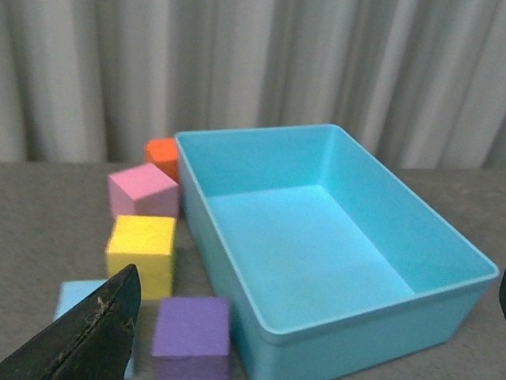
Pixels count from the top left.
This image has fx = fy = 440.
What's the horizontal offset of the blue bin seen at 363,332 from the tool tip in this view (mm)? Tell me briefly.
From here, 61 millimeters right.
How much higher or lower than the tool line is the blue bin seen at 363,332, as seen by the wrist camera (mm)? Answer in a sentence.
It's 206 millimeters down.
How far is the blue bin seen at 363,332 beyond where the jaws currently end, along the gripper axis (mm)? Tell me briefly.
Around 161 millimeters forward.
